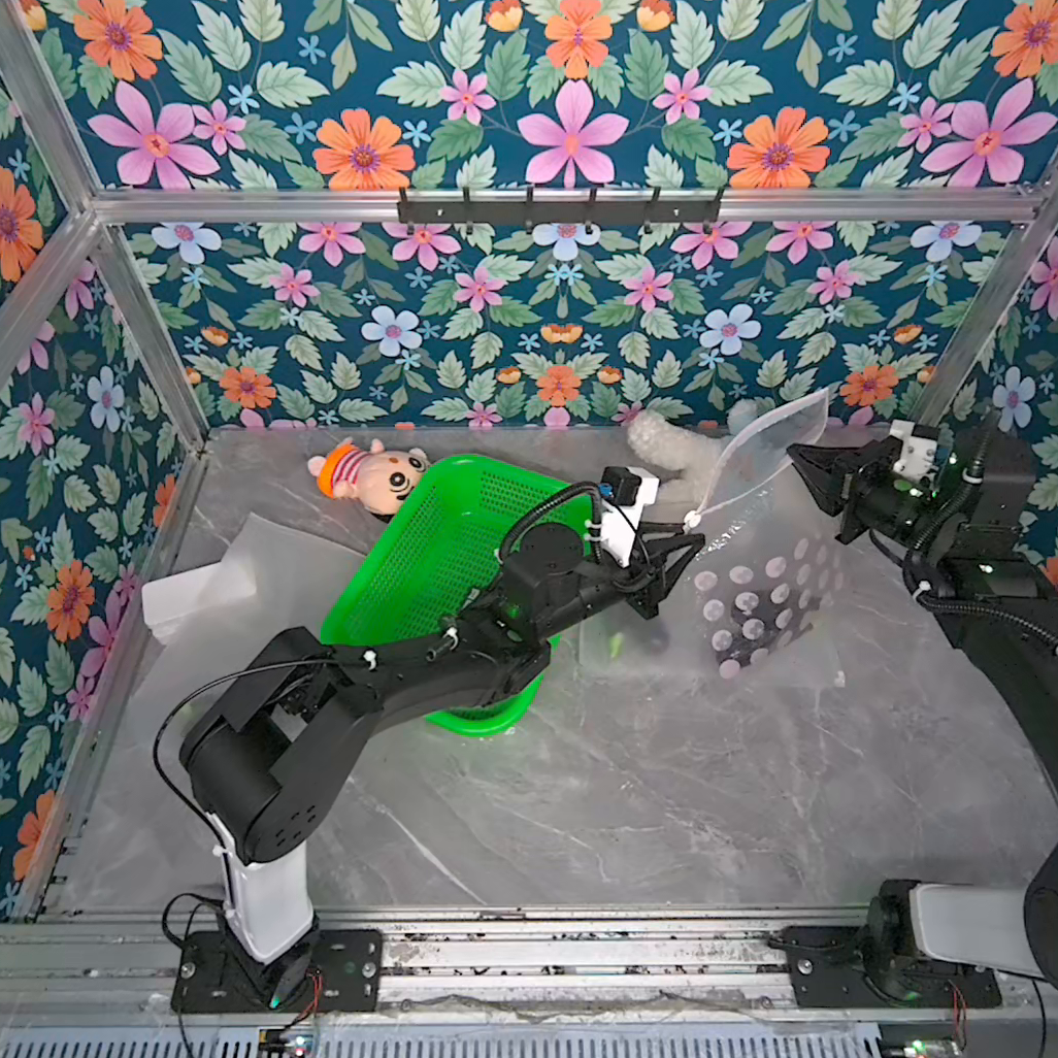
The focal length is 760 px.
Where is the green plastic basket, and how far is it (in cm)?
(437, 544), 106.0 cm
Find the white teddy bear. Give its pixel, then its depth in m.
(667, 451), 1.069 m
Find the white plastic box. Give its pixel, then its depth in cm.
(165, 602), 96.9 cm
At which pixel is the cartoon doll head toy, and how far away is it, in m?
(385, 482), 1.057 m
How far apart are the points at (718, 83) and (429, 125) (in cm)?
33.2
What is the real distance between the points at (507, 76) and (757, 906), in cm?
94.6
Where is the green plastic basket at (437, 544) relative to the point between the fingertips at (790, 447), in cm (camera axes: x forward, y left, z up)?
26.7, 39.9, -11.8
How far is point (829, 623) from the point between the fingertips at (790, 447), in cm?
30.2
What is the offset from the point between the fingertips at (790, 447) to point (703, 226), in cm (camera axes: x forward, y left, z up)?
14.9, 5.5, 28.6
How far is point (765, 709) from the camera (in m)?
0.927
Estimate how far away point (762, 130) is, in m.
0.893
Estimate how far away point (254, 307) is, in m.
1.078
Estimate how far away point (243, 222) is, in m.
0.984
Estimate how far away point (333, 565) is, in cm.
104.9
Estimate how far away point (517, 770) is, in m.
0.886
